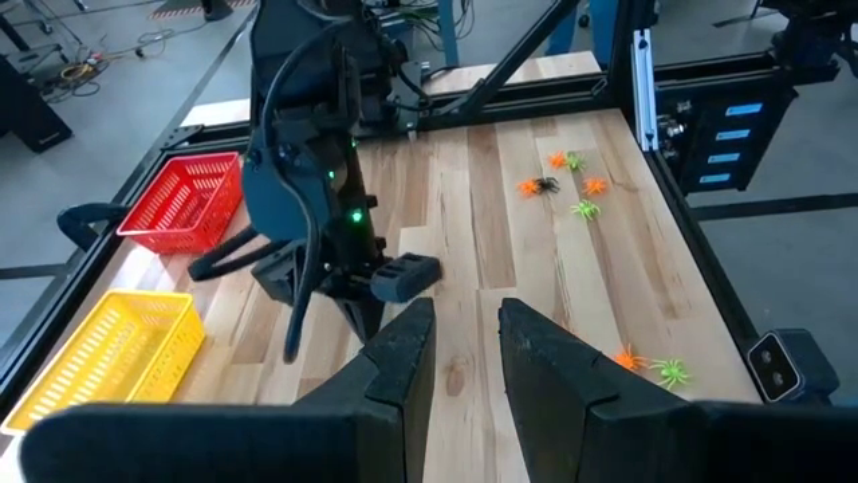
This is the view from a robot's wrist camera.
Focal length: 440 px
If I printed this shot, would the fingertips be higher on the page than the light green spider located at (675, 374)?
Yes.

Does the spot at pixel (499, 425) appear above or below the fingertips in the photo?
The spot at pixel (499, 425) appears below the fingertips in the photo.

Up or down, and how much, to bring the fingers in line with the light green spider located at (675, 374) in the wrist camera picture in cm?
Jog 17.8 centimeters down.

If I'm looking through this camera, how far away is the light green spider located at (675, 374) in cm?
Approximately 37.4 centimeters.

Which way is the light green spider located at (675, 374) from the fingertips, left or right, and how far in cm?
20.0 centimeters to the right.

